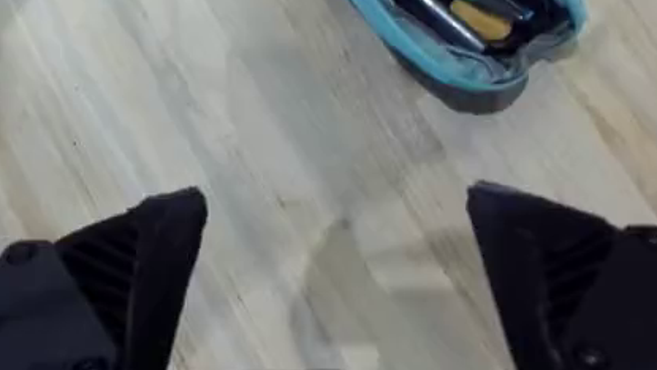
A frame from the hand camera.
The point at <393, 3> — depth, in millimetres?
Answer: Roughly 361 mm
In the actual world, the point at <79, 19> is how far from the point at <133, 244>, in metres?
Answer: Roughly 0.370 m
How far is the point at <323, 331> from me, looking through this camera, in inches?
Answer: Roughly 16.4 in
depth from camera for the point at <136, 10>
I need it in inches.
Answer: Roughly 17.6 in
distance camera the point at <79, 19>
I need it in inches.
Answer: Roughly 17.9 in
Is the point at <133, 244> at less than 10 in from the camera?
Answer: Yes
